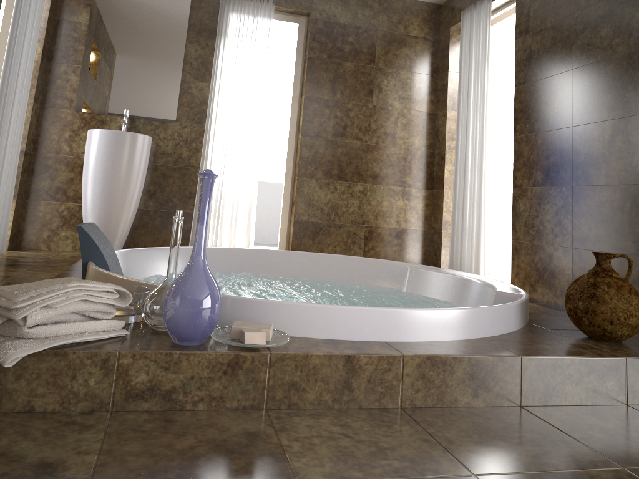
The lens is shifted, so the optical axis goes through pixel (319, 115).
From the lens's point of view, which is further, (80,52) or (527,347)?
(80,52)

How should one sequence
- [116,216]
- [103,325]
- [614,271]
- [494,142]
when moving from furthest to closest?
[494,142], [116,216], [614,271], [103,325]

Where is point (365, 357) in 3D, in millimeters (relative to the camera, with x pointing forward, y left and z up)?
(1308, -113, -587)

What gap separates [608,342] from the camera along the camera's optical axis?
1682 mm

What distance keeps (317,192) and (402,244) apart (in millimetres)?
889

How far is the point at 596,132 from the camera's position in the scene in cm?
305

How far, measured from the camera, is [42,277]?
9.19 feet

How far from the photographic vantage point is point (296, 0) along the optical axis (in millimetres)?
4826

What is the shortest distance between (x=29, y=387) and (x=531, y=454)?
1042mm

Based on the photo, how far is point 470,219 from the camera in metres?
4.14

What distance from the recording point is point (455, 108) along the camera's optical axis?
15.9ft

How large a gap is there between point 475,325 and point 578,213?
185 cm

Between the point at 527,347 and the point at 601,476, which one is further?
the point at 527,347

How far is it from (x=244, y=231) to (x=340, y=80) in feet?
5.09

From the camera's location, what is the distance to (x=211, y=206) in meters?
4.32

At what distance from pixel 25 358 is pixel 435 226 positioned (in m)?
4.03

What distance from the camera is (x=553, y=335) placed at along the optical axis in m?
1.72

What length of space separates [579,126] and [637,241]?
0.75 m

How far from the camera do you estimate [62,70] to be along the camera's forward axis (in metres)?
4.23

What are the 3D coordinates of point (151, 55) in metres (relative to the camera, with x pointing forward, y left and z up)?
(4.42, 1.37, 0.49)

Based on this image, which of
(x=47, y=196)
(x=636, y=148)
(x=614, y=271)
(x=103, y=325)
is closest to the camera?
(x=103, y=325)

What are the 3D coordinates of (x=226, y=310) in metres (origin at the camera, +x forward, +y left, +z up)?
(1.46, 0.25, -0.53)

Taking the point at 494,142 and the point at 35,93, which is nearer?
the point at 35,93
